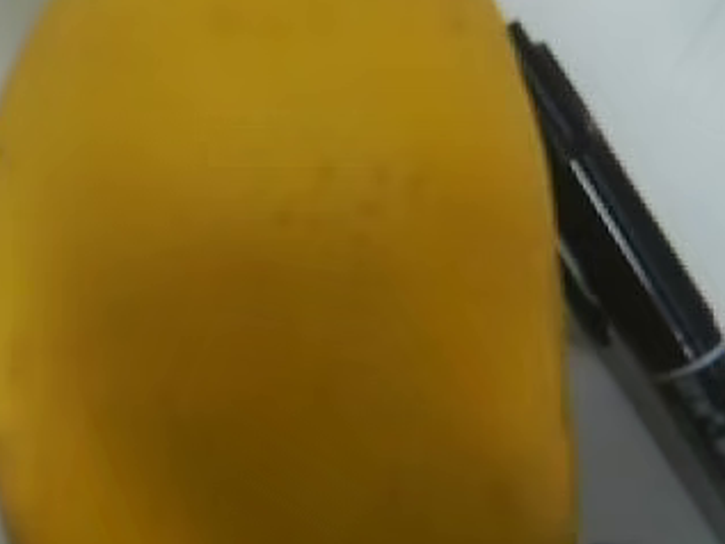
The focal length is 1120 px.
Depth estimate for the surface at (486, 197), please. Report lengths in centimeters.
Measured from the camera, the surface at (486, 197) is 10.5cm away.
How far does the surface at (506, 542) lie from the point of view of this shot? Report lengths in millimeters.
Seen from the camera, the surface at (506, 542) lies at a depth of 102mm.
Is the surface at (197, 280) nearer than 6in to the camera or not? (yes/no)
yes
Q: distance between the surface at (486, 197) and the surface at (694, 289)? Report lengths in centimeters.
The actual distance between the surface at (486, 197) and the surface at (694, 289) is close to 5.9cm.
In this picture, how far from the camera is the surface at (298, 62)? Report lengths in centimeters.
Along the camera's viewing axis, the surface at (298, 62) is 10.1cm out.
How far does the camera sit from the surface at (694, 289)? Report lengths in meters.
Looking through the camera, the surface at (694, 289) is about 0.154m away.
